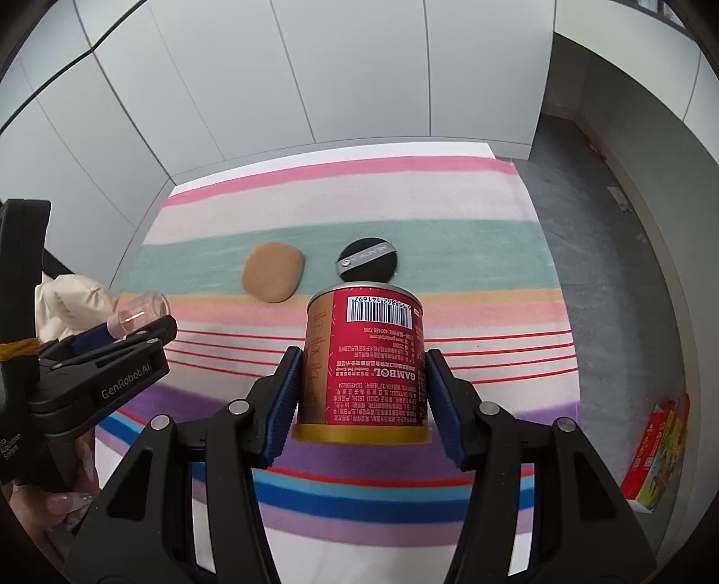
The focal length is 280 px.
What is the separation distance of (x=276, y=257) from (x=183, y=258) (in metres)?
0.160

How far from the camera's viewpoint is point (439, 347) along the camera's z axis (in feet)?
0.710

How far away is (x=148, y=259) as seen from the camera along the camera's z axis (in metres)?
0.327

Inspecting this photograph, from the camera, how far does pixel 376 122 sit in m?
0.934

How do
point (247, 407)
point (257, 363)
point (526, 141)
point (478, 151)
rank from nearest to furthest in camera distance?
point (247, 407)
point (257, 363)
point (478, 151)
point (526, 141)

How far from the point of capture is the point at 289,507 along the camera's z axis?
16.6 centimetres

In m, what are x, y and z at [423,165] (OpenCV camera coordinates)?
(0.080, -0.153, 0.325)

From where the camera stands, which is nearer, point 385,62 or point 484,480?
point 484,480

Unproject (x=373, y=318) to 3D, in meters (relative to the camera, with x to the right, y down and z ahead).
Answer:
(0.005, 0.012, 0.101)

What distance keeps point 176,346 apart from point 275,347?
0.129 m

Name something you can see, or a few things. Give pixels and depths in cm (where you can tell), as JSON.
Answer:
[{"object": "colourful box", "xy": [656, 454]}, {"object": "red can", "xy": [364, 360], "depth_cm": 9.3}]

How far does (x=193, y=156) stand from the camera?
109.5cm

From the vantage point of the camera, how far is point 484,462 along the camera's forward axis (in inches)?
2.24

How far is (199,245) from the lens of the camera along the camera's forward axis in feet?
1.047

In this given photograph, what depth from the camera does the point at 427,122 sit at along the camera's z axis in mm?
904

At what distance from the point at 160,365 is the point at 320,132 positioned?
1.100 metres

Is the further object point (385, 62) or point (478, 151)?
point (385, 62)

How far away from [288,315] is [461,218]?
202mm
